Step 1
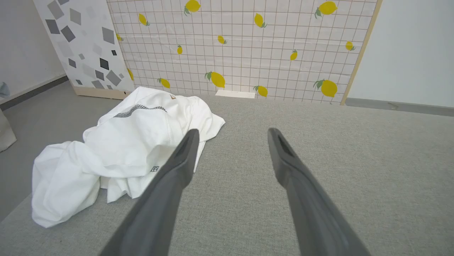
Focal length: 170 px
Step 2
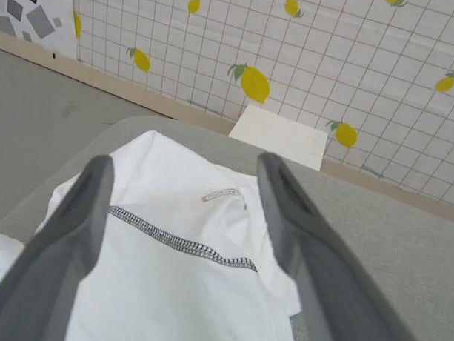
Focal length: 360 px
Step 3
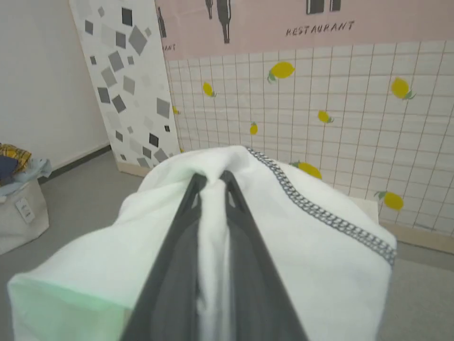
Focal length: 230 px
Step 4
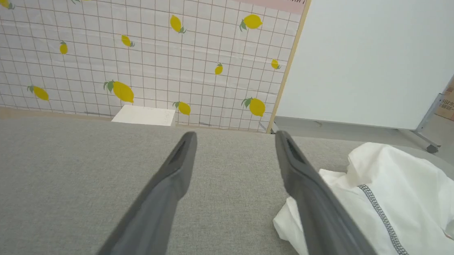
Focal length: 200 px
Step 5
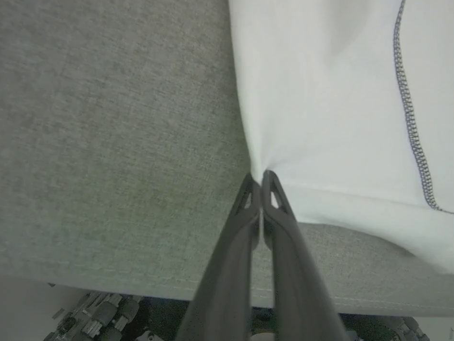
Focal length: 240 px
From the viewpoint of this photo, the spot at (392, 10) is 12.3 centimetres away.
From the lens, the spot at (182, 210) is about 11.5 centimetres away.
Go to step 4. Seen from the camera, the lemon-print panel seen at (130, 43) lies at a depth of 74.2 centimetres.
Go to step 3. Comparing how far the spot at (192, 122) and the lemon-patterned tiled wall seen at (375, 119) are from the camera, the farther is the spot at (192, 122).
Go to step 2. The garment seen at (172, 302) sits 22.5 centimetres from the camera.
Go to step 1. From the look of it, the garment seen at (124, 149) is 23.5 centimetres from the camera.
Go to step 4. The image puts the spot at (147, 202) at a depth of 6.8 centimetres.
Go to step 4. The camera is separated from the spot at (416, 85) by 119.0 centimetres.
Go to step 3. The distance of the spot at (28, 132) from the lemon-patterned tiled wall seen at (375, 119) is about 174.0 centimetres.
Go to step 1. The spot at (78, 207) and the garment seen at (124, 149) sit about 8.7 centimetres from each other.
